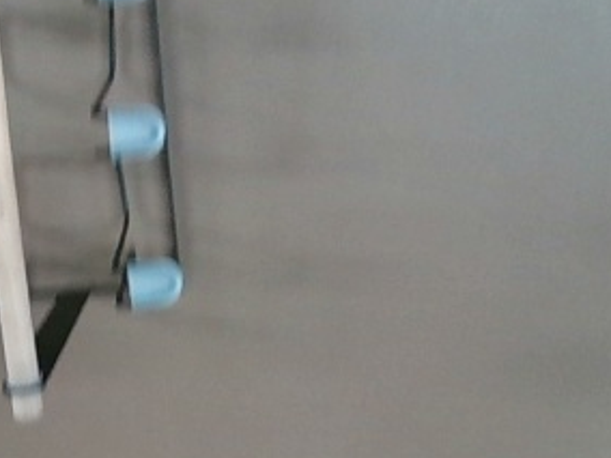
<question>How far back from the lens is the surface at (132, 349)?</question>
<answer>around 53.9 cm</answer>
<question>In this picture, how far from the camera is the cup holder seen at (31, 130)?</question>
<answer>around 50.2 cm</answer>
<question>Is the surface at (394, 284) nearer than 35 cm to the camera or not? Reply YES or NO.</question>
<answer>NO</answer>
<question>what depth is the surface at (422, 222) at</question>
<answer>around 54.5 cm</answer>
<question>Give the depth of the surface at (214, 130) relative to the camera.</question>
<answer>around 51.6 cm</answer>
